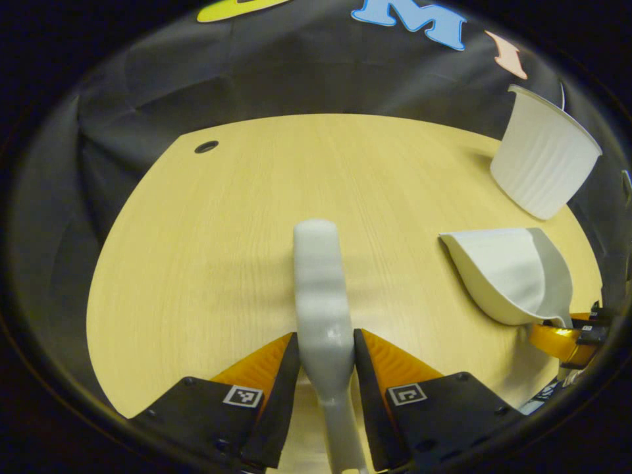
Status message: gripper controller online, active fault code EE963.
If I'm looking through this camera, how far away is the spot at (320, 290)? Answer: 5.0 inches
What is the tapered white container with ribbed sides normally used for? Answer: Holding waste
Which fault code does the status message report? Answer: Fault code EE963
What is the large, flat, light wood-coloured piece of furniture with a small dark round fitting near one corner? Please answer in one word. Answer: Table
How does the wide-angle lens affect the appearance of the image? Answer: The image shows strong fisheye distortion with dark, rounded edges.
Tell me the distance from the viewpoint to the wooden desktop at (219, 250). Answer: 8.4 inches
